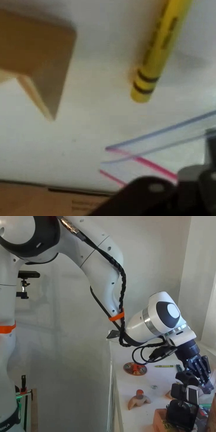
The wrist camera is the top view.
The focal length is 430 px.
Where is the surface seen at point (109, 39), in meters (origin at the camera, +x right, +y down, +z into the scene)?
(0.001, -0.022, 0.138)

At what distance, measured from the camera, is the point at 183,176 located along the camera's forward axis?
0.138 m

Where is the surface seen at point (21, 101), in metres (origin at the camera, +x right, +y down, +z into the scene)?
(-0.030, -0.002, 0.161)

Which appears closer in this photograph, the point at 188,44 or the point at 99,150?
the point at 188,44

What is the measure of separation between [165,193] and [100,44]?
5.3 centimetres

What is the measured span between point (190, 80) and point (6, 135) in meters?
0.077

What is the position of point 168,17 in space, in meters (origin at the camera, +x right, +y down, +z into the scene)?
(0.018, -0.026, 0.123)

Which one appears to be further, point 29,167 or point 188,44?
point 29,167

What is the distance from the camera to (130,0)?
125 millimetres

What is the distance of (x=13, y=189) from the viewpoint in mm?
210

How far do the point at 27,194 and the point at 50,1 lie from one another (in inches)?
4.53

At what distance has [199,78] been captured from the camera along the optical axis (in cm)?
16.0

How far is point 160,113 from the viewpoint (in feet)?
0.585

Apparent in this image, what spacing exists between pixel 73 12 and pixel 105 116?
0.057m

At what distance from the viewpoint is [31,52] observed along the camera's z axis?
12.1cm

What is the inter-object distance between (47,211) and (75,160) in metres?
0.029

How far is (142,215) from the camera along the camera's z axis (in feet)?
0.348

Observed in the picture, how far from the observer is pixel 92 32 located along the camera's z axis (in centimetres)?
13.5

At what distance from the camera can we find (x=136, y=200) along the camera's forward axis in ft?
0.369

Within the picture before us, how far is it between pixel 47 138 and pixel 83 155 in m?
0.024
